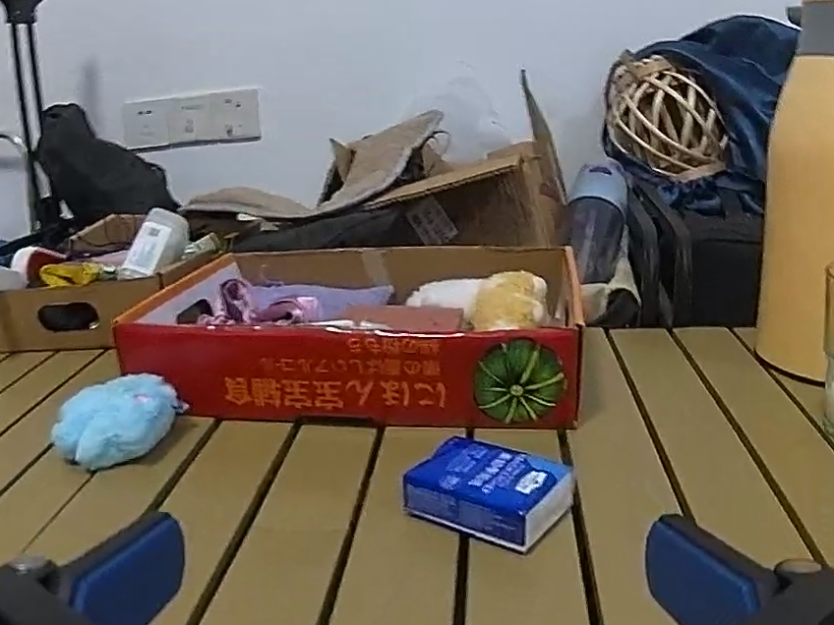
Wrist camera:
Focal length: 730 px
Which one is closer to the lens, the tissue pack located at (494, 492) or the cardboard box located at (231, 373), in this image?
tissue pack
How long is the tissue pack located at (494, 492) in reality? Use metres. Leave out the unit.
0.079
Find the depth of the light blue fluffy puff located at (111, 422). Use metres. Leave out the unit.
0.431
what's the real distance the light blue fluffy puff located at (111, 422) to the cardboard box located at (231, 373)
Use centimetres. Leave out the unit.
9.0
